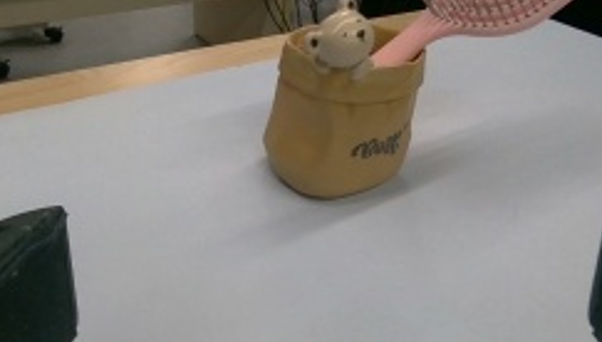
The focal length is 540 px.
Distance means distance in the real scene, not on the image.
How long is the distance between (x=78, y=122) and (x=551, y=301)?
0.977 feet

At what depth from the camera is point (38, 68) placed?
1829mm

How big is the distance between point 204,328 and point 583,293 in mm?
180

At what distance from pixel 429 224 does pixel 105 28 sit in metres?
2.17

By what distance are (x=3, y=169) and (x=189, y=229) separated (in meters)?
0.12

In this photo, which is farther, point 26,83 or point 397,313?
point 26,83

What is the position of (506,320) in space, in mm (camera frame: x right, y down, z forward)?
(91, 67, 241)

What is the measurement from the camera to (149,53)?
2019 millimetres

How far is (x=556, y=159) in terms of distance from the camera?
0.37m

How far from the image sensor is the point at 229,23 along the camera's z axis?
6.453ft

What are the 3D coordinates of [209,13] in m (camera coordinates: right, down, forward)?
(-0.356, -0.603, 2.077)

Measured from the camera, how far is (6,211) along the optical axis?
0.886ft

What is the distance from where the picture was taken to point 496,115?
1.372 ft

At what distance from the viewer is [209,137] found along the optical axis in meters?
0.35

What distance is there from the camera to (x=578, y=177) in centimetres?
35.2

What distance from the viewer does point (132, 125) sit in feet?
1.17

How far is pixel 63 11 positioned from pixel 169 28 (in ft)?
3.00

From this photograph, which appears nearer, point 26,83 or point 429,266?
point 429,266

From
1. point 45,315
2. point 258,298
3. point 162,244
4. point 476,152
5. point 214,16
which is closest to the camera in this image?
point 45,315

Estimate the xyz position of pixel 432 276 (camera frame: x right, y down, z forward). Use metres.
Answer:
(0.063, 0.051, 0.261)

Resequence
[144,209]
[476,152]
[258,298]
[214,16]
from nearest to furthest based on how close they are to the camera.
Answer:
1. [258,298]
2. [144,209]
3. [476,152]
4. [214,16]

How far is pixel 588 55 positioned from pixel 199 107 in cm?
39.8
